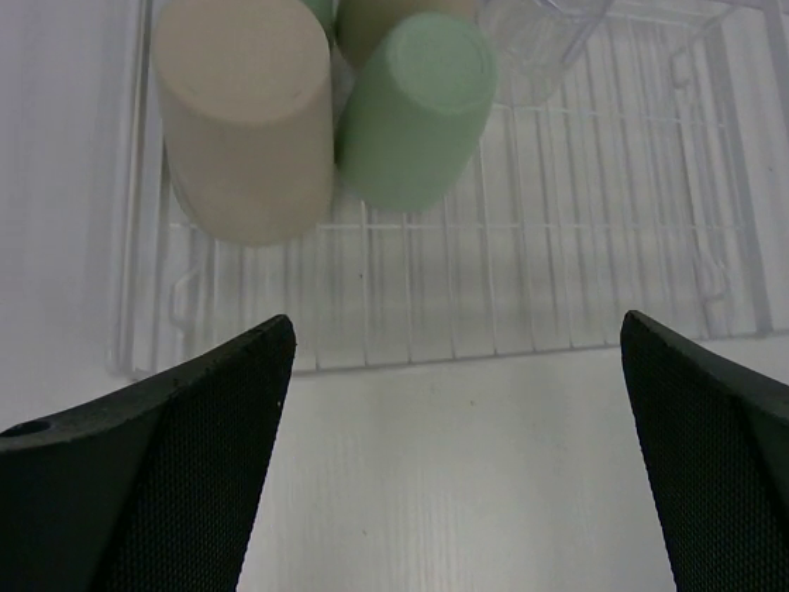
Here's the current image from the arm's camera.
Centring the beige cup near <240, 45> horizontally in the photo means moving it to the right.
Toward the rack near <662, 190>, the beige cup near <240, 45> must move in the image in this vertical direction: down.
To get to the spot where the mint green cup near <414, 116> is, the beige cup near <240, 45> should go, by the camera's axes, 5.9 cm right, 1.3 cm down and 5.1 cm forward.
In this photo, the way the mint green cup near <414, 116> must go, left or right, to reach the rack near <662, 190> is right.
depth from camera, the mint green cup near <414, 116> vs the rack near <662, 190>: closer
